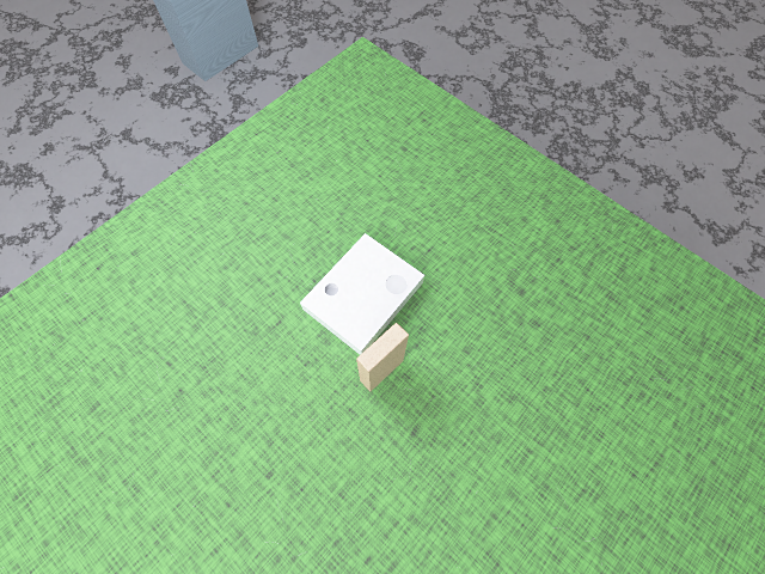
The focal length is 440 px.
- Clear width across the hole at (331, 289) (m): 0.022
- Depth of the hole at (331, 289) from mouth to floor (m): 0.017
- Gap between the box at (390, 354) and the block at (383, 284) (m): 0.026
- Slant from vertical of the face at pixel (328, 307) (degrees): 90
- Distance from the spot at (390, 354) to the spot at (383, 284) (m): 0.162
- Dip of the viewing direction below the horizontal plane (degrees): 66
